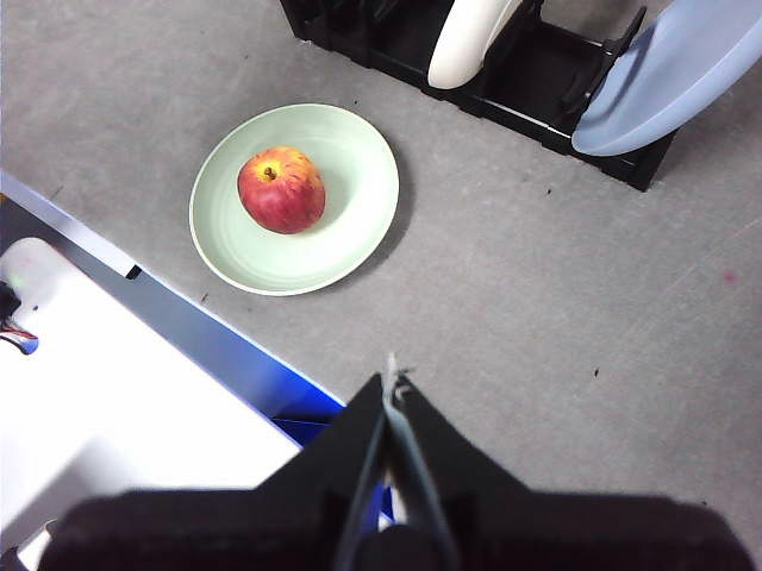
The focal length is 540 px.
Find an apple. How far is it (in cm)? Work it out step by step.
Pixel: (281, 190)
Opposite edges: (262, 151), (301, 230)
Apparent span = sqrt((301 - 262)^2 + (230 - 151)^2) = 88 px
Real span: about 7.5 cm
Depth = focal length * real span / apparent span = 540 * 7.5 / 88 = 46.0 cm
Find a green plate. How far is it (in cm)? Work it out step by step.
Pixel: (260, 261)
Opposite edges: (197, 248), (390, 151)
Apparent span = sqrt((390 - 197)^2 + (248 - 151)^2) = 216 px
Real span: about 19.8 cm
Depth = focal length * real span / apparent span = 540 * 19.8 / 216 = 49.5 cm
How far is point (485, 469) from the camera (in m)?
0.086
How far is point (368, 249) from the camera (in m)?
0.467
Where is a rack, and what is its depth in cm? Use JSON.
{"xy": [538, 80], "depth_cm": 52.0}
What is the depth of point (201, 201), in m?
0.508
